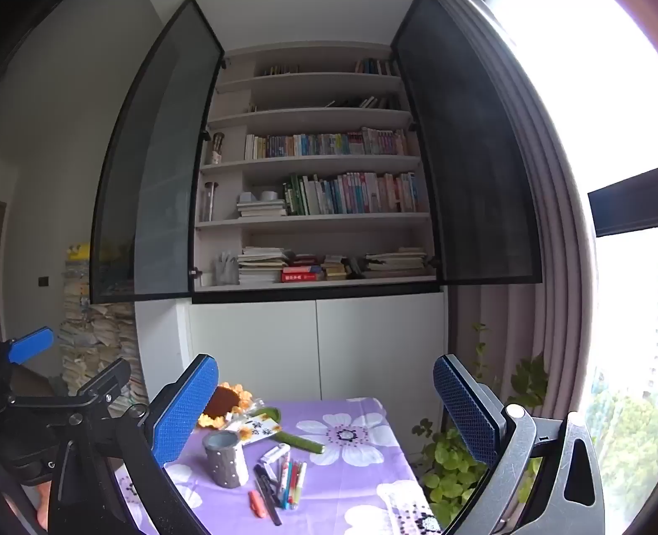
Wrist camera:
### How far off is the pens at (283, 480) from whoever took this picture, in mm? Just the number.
335

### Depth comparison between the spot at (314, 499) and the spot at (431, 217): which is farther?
spot at (431, 217)

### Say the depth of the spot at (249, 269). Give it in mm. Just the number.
1007

